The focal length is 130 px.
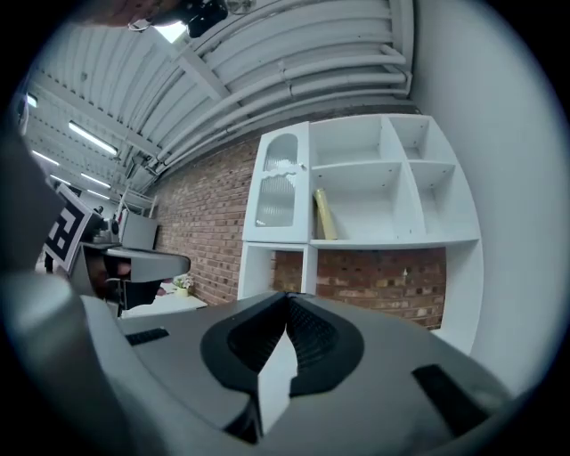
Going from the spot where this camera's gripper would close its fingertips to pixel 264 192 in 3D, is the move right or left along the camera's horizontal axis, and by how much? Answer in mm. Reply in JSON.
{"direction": "left", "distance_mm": 90}

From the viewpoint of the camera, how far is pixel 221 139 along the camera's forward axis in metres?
1.602

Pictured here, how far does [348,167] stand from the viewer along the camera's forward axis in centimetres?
51.2

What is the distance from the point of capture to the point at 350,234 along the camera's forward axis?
0.658 m

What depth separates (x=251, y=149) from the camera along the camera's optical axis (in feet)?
4.102

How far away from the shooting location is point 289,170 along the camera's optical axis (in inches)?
22.97

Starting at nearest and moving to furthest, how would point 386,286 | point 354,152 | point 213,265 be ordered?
1. point 386,286
2. point 354,152
3. point 213,265

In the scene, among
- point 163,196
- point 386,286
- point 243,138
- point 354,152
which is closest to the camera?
point 386,286

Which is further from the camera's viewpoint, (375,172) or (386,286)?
(386,286)

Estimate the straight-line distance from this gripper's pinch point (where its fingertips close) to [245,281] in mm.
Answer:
521

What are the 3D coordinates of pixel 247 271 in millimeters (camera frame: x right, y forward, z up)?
(-173, 575, -202)

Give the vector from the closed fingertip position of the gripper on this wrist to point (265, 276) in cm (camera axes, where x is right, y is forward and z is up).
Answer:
(-10.5, 62.7, -23.3)

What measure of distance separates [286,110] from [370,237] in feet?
4.488

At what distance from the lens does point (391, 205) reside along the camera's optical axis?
0.585 m

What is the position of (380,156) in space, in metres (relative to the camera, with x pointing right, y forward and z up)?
(0.562, 0.644, 0.415)

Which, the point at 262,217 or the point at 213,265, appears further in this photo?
the point at 213,265

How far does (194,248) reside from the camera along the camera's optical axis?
1212 mm

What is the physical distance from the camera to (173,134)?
5.446 ft

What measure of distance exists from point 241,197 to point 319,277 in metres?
0.878

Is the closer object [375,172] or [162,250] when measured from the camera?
[375,172]

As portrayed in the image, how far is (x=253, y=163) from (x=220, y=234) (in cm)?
71.9

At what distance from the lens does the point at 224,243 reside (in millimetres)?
1062

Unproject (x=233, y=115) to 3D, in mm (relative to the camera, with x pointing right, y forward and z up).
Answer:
(-540, 1115, 1160)

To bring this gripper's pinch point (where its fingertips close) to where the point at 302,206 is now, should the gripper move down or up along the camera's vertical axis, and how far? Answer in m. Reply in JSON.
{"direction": "up", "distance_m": 0.131}

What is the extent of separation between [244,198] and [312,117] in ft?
3.313

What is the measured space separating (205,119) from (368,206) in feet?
5.815

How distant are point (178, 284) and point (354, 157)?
173.6 cm
